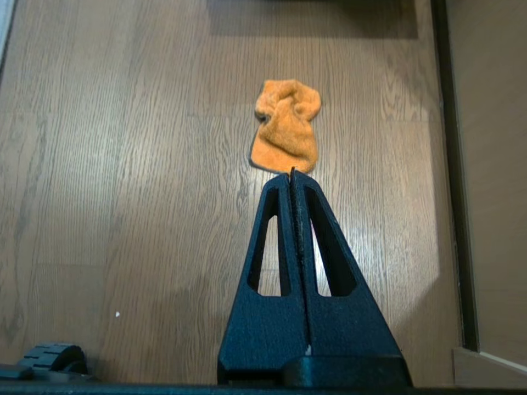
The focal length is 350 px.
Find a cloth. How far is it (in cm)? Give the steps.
Location: (287, 132)
Edges: (259, 124), (313, 127)
Size in pixels = sqrt((313 - 259)^2 + (127 - 124)^2) = 54 px
Actual size: about 10.1 cm
Depth = focal length * actual size / size in pixels = 350 * 10.1 / 54 = 65.5 cm
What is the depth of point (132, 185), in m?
0.67
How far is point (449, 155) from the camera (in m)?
0.66
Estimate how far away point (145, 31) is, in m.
0.75
